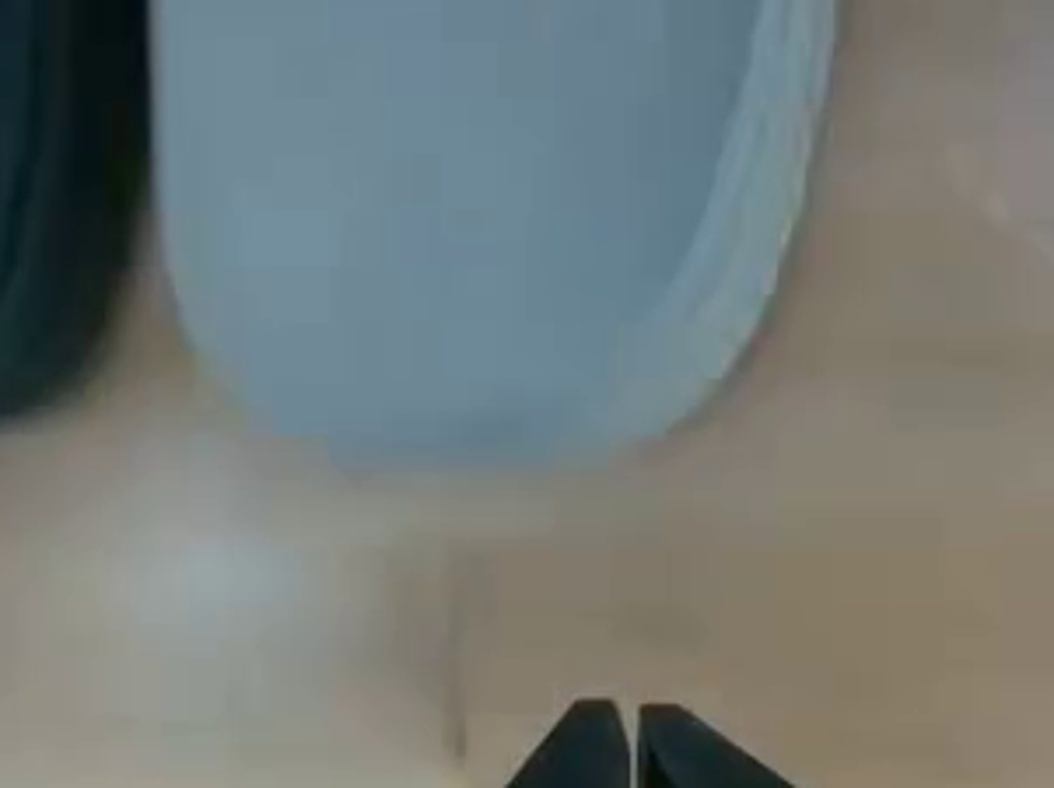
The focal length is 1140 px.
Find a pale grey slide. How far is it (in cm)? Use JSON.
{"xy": [467, 176], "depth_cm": 13.2}
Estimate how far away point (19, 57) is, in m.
0.149
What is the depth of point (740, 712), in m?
0.156
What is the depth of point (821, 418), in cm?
14.7
